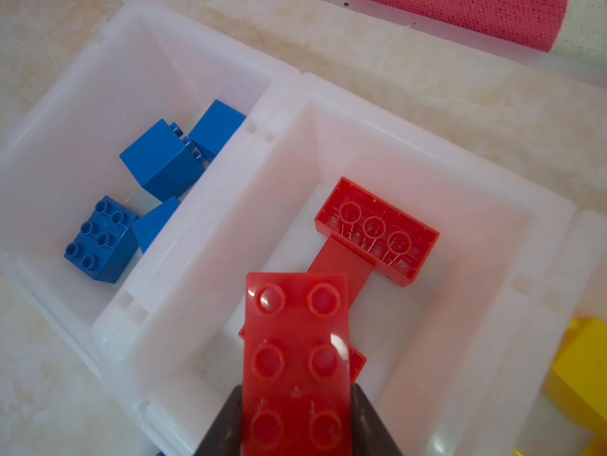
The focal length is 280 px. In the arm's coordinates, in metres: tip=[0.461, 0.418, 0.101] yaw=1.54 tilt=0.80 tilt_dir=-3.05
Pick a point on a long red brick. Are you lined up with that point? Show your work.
Long red brick: at (295, 347)
Going straight down, the gripper lands at: (293, 404)
Gap right in the image ≈ 0.003 m
Gap up in the image ≈ 0.018 m
Image right, in the arm's axes = (cos(yaw), sin(yaw)) = (cos(1.54), sin(1.54)) = (0.031, 1.000)
Image up, in the arm's axes = (-sin(yaw), cos(yaw)) = (-1.000, 0.031)
Move = gap right × image right + gap up × image up = 0.003 × (0.031, 1.000) + 0.018 × (-1.000, 0.031) = (-0.018, 0.004) m
Goal = tip + move = (0.461, 0.418) + (-0.018, 0.004) = (0.443, 0.422) m
Length of the move = √((-0.018)² + 0.004²) = 0.018 m
Lined up (within 0.02 m)? 0.018 < 0.02, so yes
